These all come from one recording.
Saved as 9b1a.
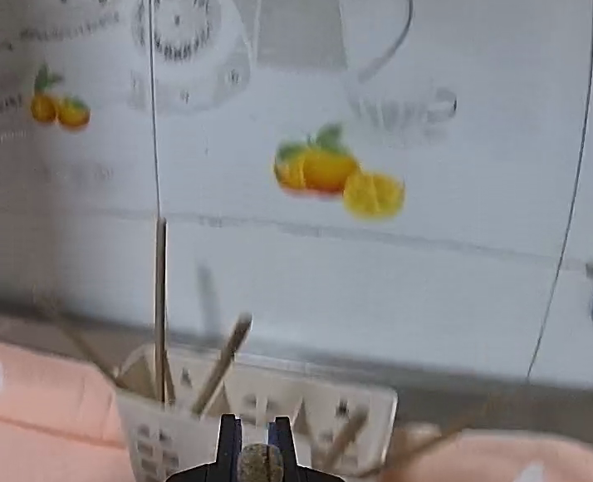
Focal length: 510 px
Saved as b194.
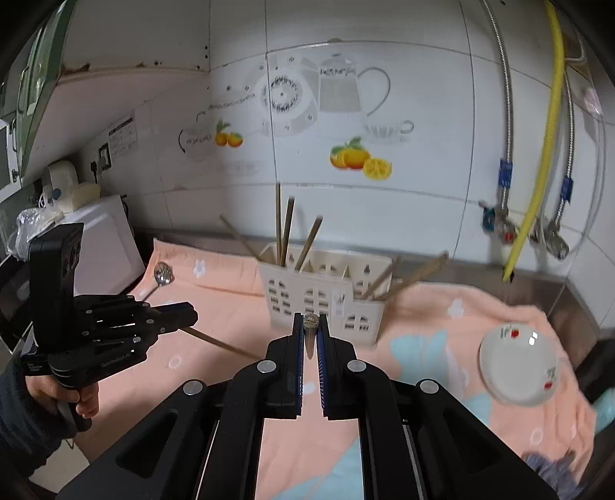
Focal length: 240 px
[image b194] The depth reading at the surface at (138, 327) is 155 millimeters.
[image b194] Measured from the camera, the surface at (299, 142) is 357 millimeters away.
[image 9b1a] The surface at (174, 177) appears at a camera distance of 407 millimeters.
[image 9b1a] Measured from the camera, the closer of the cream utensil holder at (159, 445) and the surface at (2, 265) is the cream utensil holder at (159, 445).
